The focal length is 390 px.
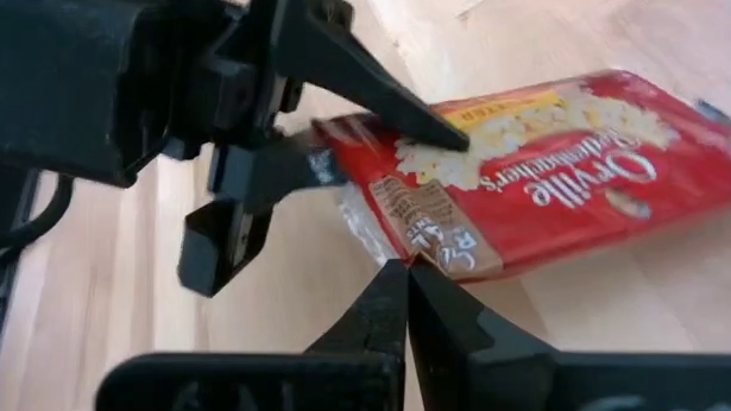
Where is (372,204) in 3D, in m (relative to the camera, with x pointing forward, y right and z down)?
(0.127, 0.002, 0.000)

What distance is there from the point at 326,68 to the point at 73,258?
344mm

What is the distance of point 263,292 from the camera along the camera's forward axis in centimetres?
24.1

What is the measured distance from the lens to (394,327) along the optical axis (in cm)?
6.6

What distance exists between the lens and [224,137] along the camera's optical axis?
14.6 cm

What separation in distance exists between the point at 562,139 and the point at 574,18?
131mm

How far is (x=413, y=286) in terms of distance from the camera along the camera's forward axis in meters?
0.088

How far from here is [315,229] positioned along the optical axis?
245mm

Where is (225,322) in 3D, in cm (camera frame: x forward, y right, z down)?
(24.3, -9.0, 7.5)

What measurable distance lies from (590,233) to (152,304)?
0.283 meters

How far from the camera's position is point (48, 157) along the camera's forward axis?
0.330ft

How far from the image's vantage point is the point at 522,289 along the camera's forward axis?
0.178 metres

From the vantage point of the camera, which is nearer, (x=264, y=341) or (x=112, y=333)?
(x=264, y=341)

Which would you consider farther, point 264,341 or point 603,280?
point 264,341

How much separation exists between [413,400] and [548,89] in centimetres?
15.5

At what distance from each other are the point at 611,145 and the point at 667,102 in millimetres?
44

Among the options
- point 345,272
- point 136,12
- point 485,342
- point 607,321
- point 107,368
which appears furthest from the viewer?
point 107,368

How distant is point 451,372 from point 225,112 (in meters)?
0.113

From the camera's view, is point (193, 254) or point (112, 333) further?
point (112, 333)

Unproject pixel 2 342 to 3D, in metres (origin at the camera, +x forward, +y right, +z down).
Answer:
(0.335, -0.321, 0.121)

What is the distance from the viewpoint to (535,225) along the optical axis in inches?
4.76

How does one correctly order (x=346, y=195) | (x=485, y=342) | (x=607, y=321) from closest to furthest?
(x=485, y=342) < (x=346, y=195) < (x=607, y=321)

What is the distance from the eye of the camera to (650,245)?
163 mm
